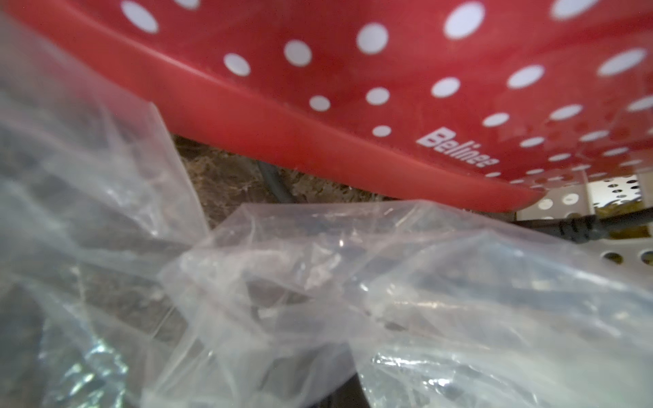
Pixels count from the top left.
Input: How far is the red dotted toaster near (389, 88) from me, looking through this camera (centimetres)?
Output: approximately 5.9 cm
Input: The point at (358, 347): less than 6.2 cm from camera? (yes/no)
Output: no
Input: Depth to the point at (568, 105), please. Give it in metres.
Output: approximately 0.064 m
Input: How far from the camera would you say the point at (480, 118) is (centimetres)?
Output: approximately 7.0 cm
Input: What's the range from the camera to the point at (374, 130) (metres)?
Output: approximately 0.076 m
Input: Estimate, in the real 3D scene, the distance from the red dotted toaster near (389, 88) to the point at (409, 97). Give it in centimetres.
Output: approximately 0.7 cm
